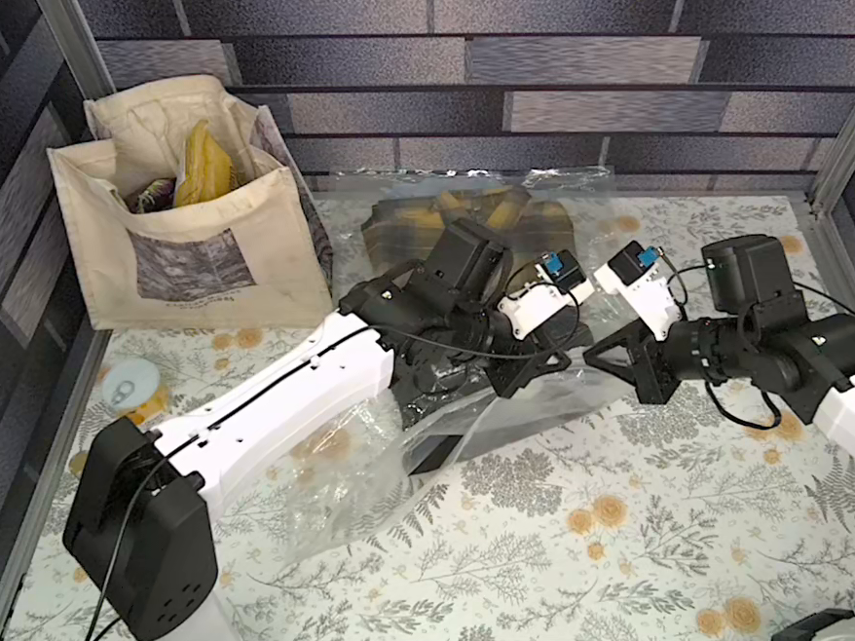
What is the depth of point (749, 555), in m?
0.855
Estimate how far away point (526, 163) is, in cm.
123.1
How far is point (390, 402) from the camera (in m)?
0.984
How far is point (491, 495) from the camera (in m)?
0.903
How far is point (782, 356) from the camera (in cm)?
55.4
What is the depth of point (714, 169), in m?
1.241
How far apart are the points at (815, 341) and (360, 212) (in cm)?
80.4
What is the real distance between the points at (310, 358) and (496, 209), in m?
0.667
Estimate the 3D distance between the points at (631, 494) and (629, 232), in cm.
45.8
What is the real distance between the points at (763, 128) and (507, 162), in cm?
43.0
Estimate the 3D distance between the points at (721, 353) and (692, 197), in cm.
65.7
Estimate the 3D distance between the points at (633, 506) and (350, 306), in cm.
52.2
